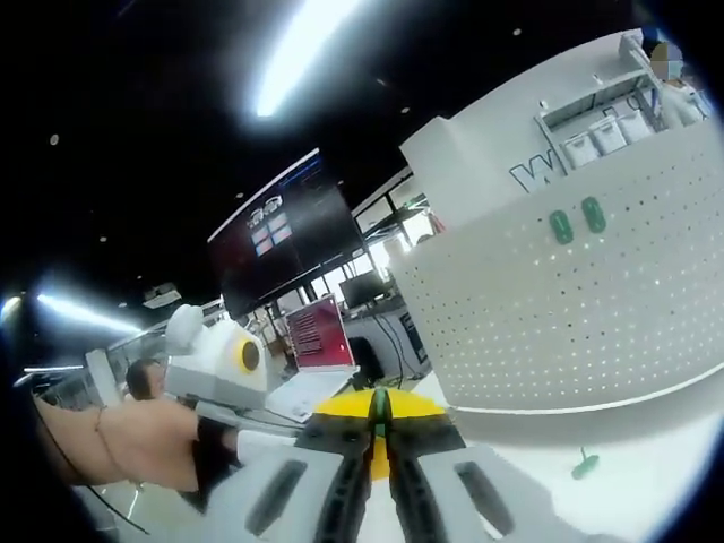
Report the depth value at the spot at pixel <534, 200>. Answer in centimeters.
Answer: 25 cm
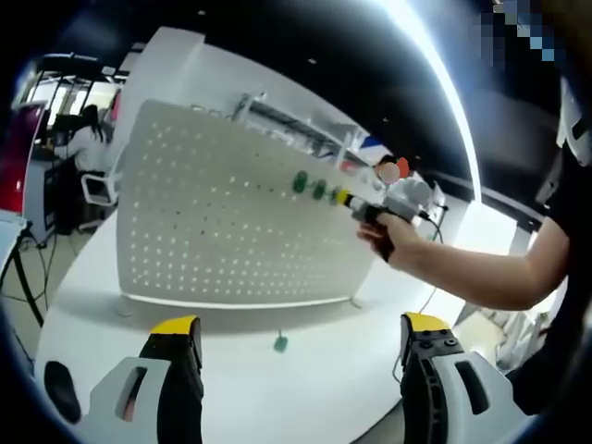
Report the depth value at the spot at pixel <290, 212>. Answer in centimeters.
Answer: 40 cm
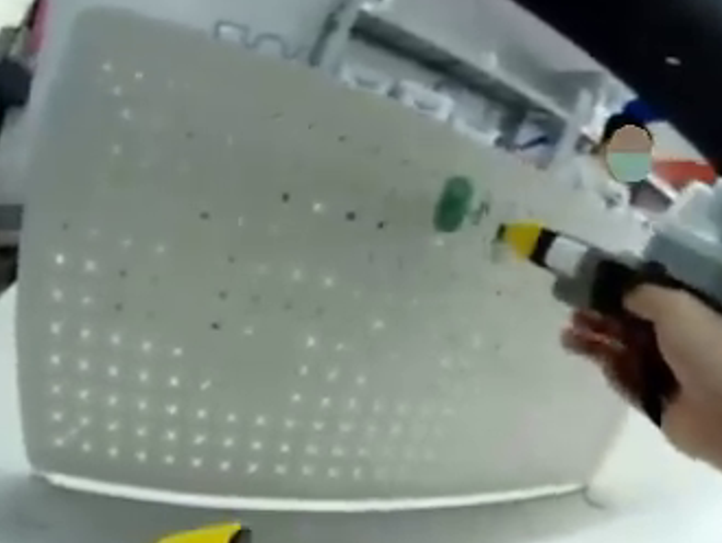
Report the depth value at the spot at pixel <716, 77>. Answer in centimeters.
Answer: 245 cm
